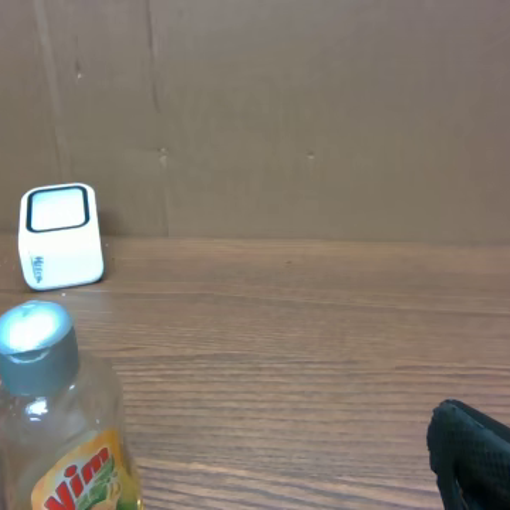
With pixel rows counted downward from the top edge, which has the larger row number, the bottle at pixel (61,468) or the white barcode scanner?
The bottle.
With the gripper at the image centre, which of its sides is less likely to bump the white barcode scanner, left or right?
Right.
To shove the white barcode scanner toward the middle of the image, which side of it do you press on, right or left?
Left.
